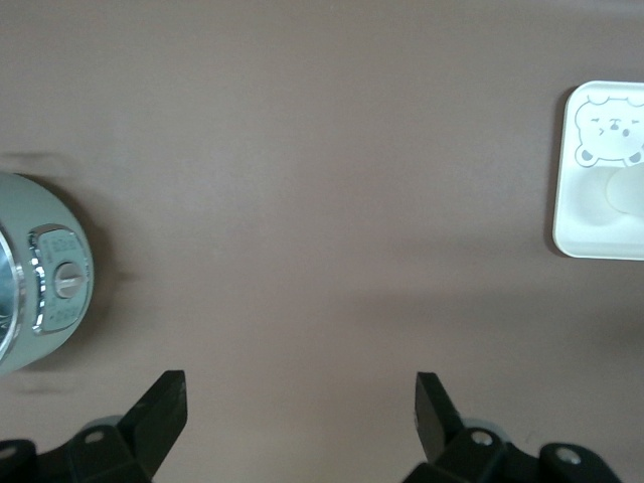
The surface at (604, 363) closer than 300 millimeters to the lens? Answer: No.
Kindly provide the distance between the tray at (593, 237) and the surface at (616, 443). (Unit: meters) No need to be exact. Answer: ~0.29 meters.
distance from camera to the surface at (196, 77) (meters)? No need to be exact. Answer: ~0.49 meters.
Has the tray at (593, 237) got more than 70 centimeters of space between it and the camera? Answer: No.
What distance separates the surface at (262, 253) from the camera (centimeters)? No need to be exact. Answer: ~51 centimeters.
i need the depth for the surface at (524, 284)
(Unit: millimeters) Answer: ~517 millimeters.
